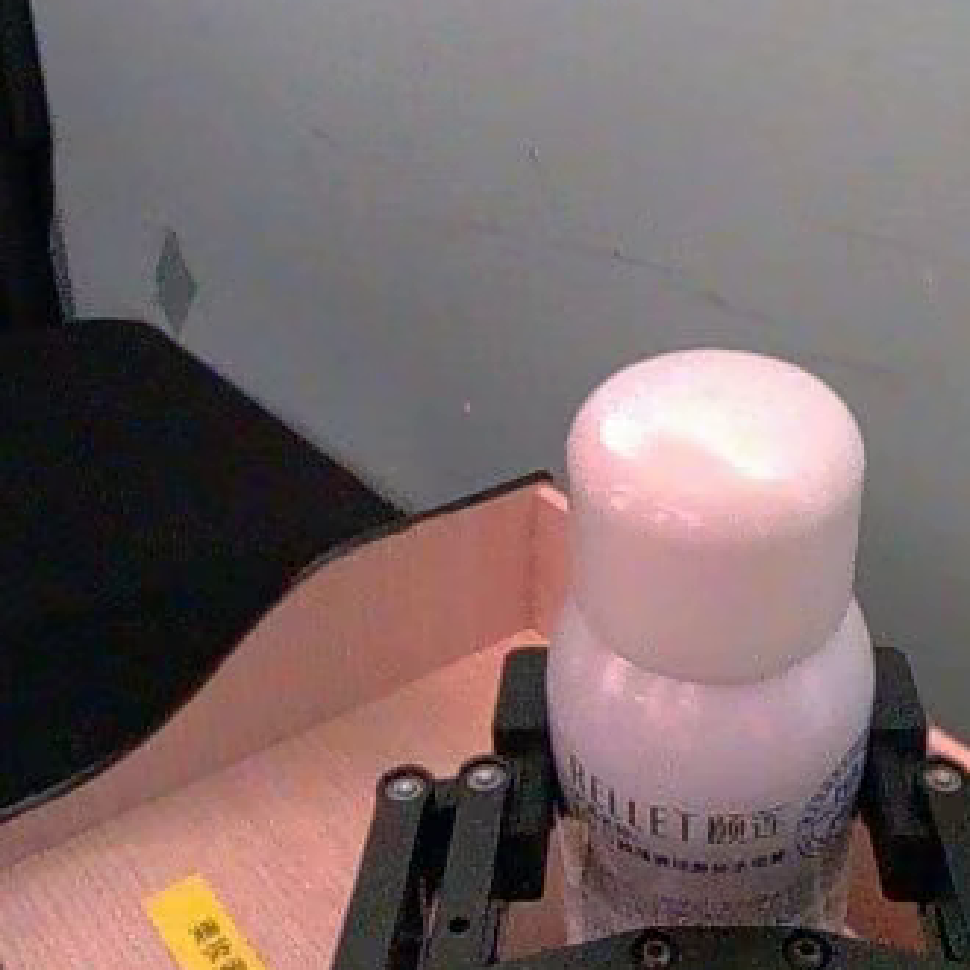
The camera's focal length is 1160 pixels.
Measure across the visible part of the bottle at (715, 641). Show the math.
Real size ~ 3.8 cm
Edge pixels: (551, 648), (868, 635)
Size in the image = sqrt((868 - 551)**2 + (648 - 635)**2) = 317 px
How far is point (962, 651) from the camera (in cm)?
37.7
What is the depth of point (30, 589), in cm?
53.1
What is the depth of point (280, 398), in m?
0.713
